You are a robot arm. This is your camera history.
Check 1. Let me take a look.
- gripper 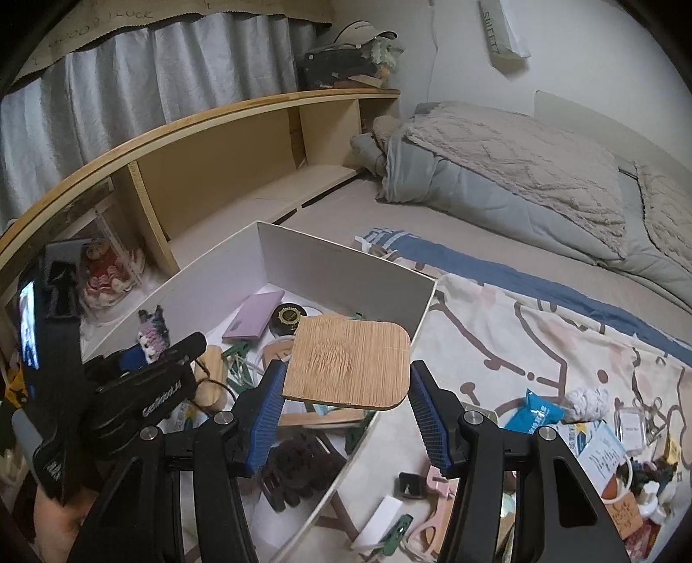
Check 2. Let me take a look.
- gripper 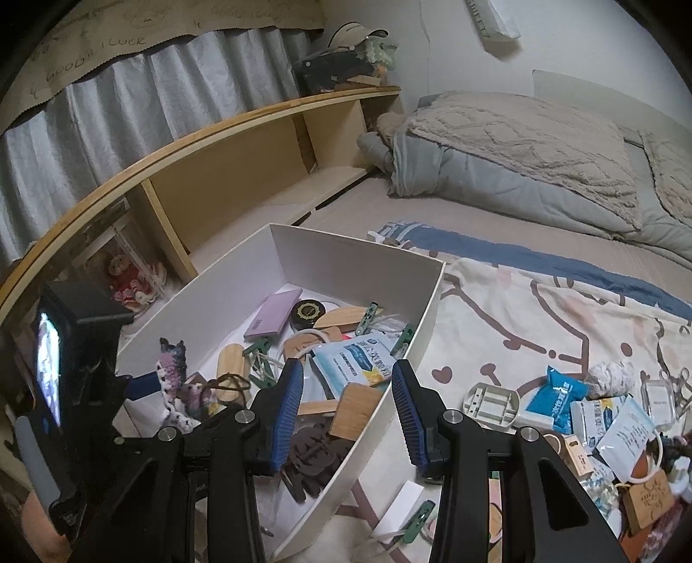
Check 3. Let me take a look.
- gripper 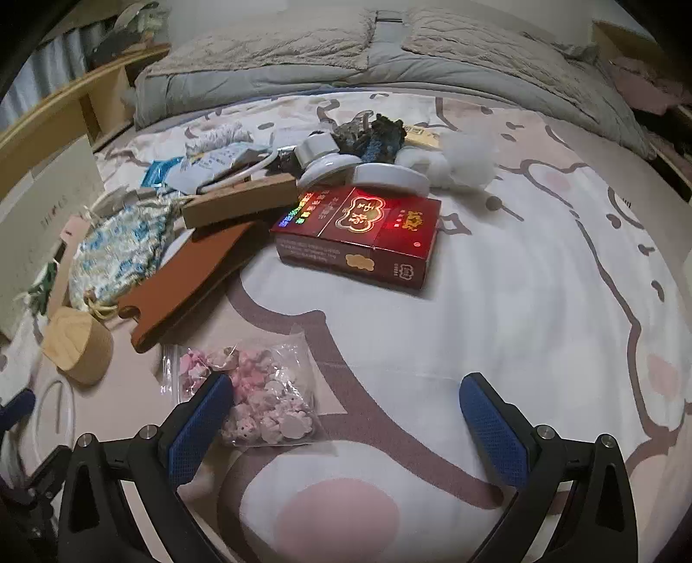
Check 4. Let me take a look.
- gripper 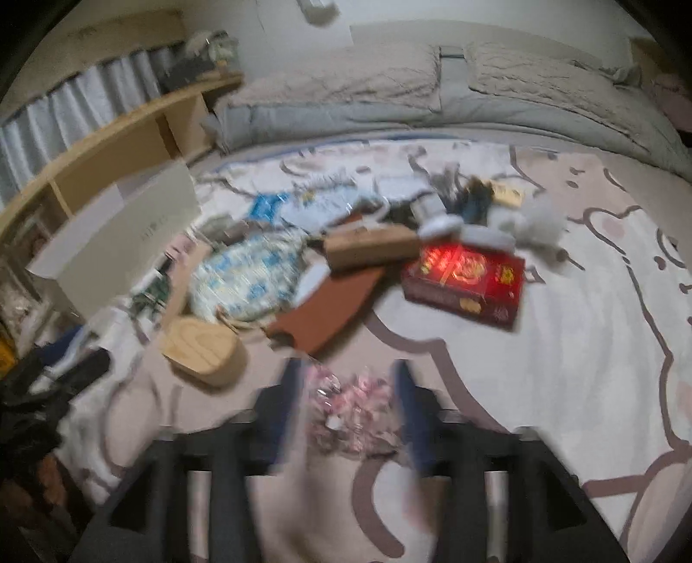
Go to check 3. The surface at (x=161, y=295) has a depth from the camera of 11 cm.
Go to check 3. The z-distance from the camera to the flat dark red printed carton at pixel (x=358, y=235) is 13 cm.
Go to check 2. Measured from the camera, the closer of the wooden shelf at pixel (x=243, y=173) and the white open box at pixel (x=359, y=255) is the white open box.
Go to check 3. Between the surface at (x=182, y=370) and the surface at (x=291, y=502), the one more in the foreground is the surface at (x=291, y=502).
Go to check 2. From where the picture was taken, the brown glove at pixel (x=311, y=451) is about 20 cm away.
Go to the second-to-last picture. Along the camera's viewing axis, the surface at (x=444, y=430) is 9 cm out.
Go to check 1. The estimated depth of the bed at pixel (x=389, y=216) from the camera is 62 cm.
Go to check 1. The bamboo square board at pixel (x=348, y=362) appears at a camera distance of 11 cm.
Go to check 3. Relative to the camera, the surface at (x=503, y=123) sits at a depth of 30 cm.
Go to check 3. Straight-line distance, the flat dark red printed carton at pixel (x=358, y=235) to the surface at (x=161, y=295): 11 cm.
